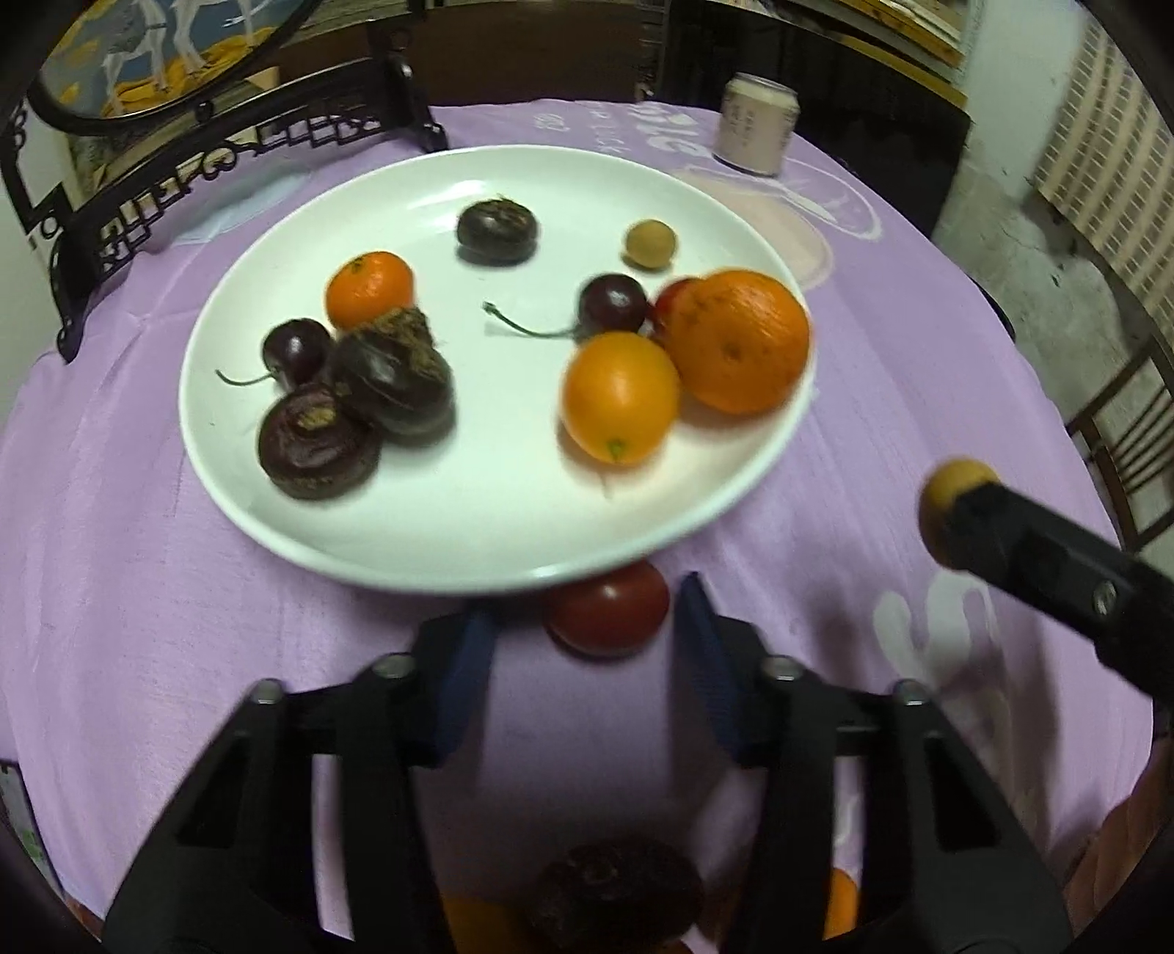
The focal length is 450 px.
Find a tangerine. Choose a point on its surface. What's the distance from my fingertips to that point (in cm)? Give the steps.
Where the fingertips would meet: pixel (585, 583), depth ~ 13.1 cm
Tangerine: pixel (621, 385), depth ~ 12.0 cm
Forward = object depth - fingertip depth = 12.0 - 13.1 = -1.1 cm
Right of the fingertips ~ 1.0 cm
Down from the fingertips ~ -5.6 cm
Straight-line distance = sqrt(forward**2 + right**2 + down**2) = sqrt((-1.1)**2 + 1.0**2 + (-5.6)**2) = 5.8 cm
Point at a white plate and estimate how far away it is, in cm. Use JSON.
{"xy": [495, 508], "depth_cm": 13.2}
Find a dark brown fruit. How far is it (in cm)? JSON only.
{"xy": [315, 452], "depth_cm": 11.2}
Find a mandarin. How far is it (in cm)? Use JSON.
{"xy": [376, 282], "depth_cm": 14.5}
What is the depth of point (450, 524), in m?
0.127
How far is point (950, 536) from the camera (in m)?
0.067
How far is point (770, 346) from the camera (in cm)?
11.6
